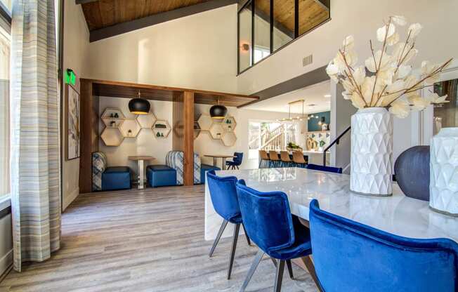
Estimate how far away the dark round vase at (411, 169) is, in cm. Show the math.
Edge pixels: (414, 145), (414, 198)
Real span ≈ 28.0 cm
Span in the image = 198 − 145 = 53 px
Focal length ≈ 230 px
Distance = focal length × real span ÷ span in the image = 230 × 28.0 ÷ 53 = 121.5 cm
